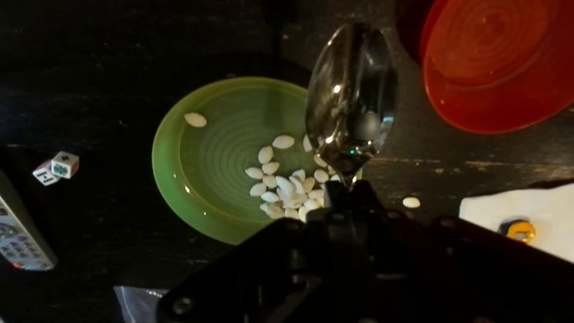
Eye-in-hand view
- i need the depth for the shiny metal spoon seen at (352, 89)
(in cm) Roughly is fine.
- 15 cm.
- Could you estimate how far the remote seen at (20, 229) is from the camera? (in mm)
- 343 mm.
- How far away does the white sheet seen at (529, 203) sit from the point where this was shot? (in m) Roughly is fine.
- 0.34 m.
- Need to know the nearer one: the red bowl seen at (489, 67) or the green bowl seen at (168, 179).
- The red bowl.
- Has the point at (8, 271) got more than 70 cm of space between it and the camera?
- No.
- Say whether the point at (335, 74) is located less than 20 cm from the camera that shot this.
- Yes.
